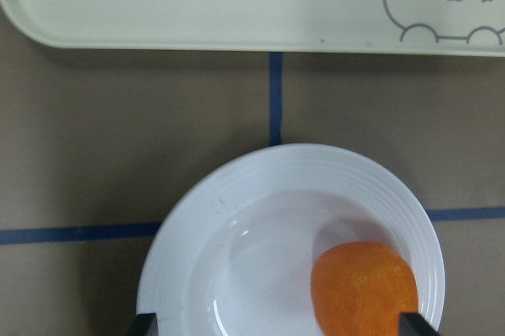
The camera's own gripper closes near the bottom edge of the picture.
the orange at (363, 283) forward separation from fingertips along the gripper's pointing direction ... 9 cm
the plate at (235, 249) distance along gripper axis ... 12 cm
left or right from the jaws to the orange at (363, 283) ... right
